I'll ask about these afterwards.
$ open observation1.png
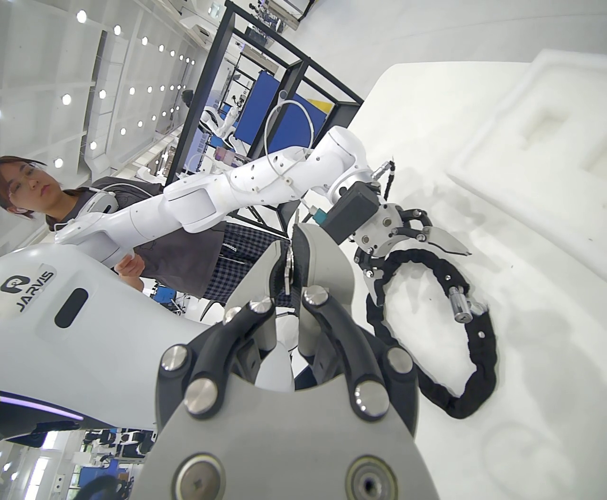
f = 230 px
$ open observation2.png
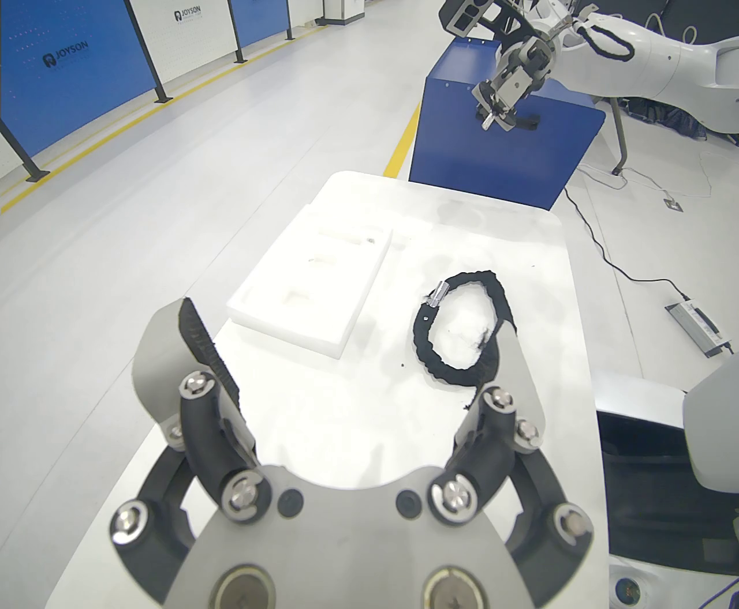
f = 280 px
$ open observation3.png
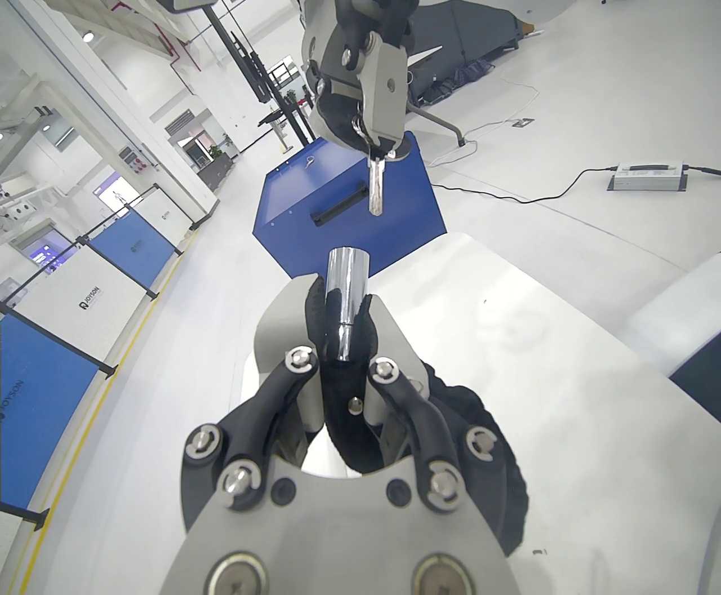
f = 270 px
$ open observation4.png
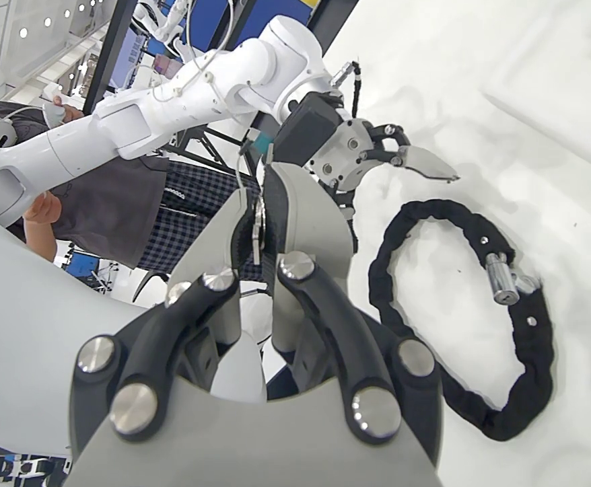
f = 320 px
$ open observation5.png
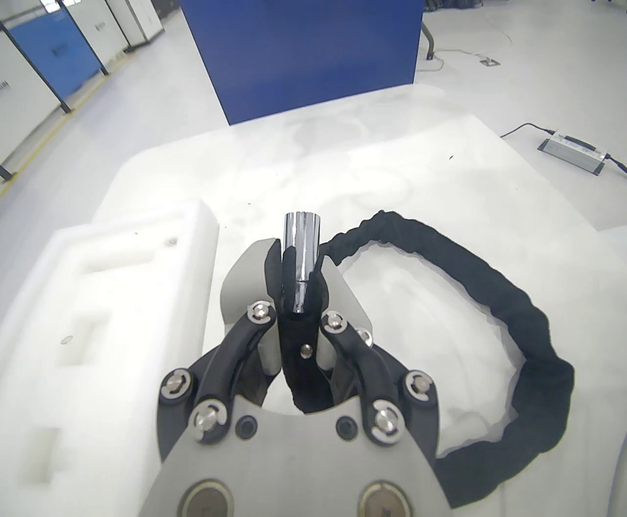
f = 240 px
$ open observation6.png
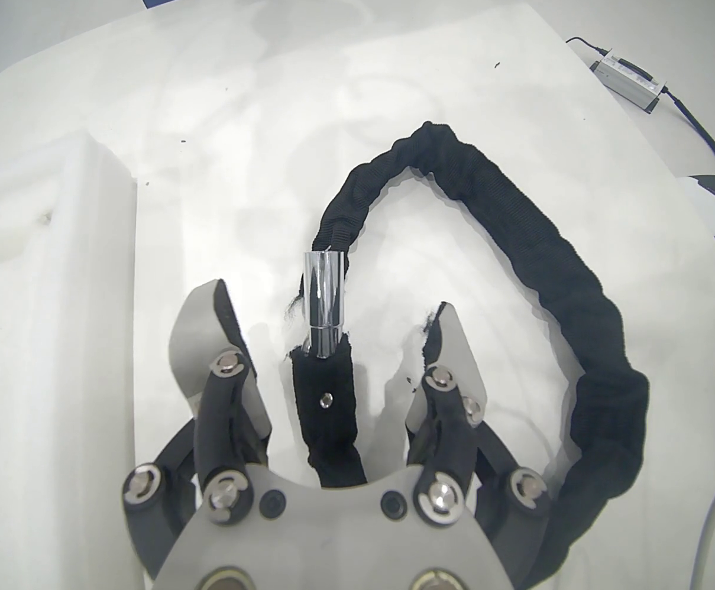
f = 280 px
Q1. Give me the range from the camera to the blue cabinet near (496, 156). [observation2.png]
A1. About 68.4 cm.

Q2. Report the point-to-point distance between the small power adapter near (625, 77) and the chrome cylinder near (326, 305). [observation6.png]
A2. About 159.7 cm.

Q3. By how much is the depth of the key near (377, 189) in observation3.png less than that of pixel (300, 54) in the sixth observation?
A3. 9.8 cm.

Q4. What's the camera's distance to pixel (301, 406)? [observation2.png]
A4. About 39.0 cm.

